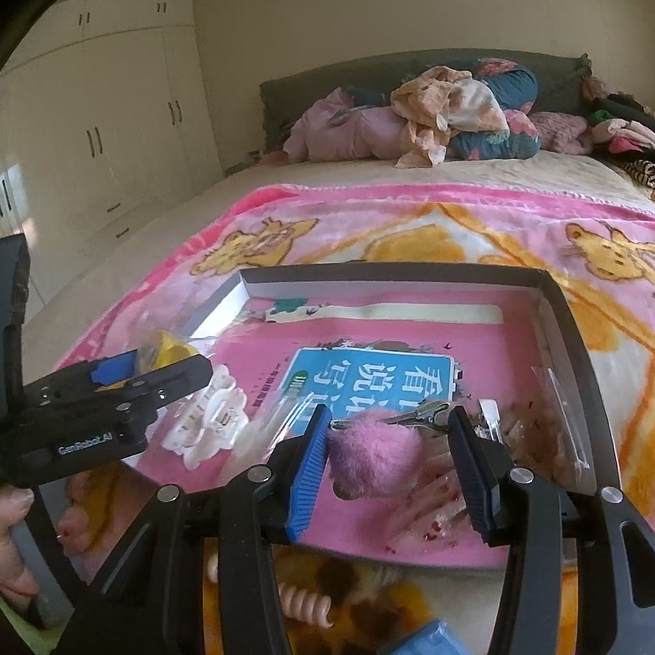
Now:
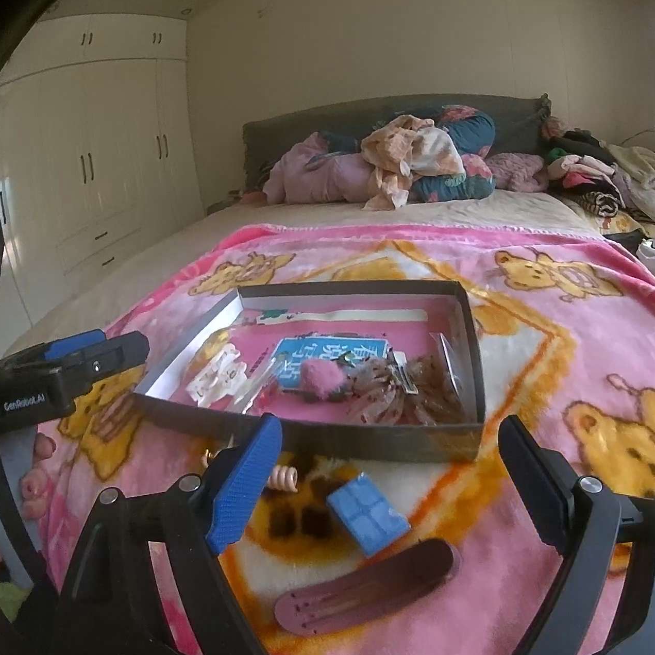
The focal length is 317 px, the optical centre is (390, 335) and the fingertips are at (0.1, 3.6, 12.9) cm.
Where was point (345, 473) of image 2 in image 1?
[401, 597]
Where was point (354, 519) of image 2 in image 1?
out of view
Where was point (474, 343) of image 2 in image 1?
[587, 375]
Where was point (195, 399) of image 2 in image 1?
[178, 455]
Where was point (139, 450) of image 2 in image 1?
[119, 514]
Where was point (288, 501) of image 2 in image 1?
[320, 633]
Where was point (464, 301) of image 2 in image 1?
[558, 301]
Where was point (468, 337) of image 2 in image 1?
[571, 361]
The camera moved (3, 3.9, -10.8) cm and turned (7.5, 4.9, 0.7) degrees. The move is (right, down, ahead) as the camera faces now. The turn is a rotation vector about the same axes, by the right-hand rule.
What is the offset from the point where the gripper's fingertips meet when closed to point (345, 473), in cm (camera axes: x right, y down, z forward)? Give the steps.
In image 1: (401, 597)
Lens distortion: too large to triangulate
Depth by eye ≈ 20.1 cm
Right of the camera ≈ -3.1 cm
Down from the camera ≈ 9.5 cm
Offset = (right, down, depth) − fingertips = (-3.1, 9.5, 20.1) − (0.1, 3.6, 12.9) = (-3.2, 5.9, 7.2) cm
Is that point where the fingertips would close? no
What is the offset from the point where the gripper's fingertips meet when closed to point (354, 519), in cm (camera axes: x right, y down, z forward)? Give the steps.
In image 1: out of view, so can't triangulate
Depth by eye ≈ 15.3 cm
Right of the camera ≈ -2.0 cm
Down from the camera ≈ 10.2 cm
Offset = (right, down, depth) − fingertips = (-2.0, 10.2, 15.3) − (0.1, 3.6, 12.9) = (-2.1, 6.6, 2.4) cm
Is that point where the fingertips would close? no
